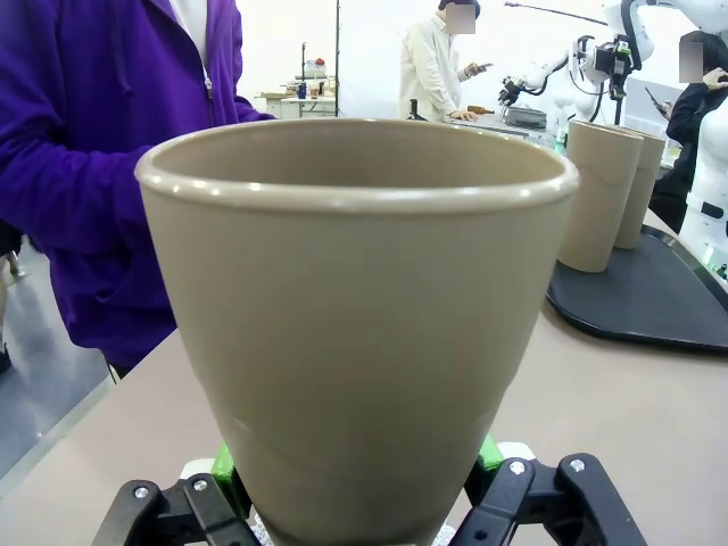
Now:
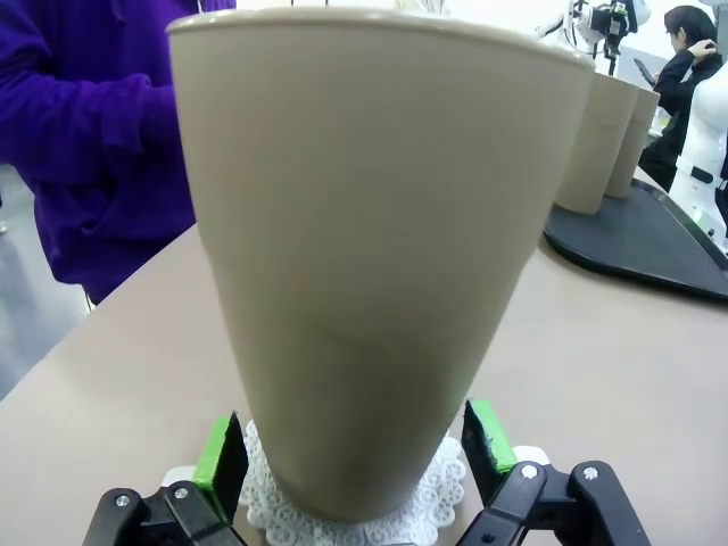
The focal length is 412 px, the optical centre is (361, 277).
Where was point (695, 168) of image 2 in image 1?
[705, 204]
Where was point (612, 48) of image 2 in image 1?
[617, 88]
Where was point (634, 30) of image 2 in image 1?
[638, 67]
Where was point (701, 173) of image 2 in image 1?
[711, 208]
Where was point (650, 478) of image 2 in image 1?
out of view
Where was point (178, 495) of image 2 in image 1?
on the gripper
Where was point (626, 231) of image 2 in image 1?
[634, 287]
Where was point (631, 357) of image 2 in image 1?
[634, 428]
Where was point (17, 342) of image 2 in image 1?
[35, 389]
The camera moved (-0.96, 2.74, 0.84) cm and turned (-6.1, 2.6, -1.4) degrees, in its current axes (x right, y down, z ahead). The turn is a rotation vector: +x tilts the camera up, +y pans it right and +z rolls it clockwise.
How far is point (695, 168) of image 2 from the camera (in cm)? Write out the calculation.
In image 1: (705, 204)
Lens distortion: too large to triangulate
Estimated depth ≈ 66.8 cm
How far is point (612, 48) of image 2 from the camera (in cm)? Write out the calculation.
In image 1: (617, 88)
Lens distortion: too large to triangulate
Estimated depth ≈ 65.1 cm
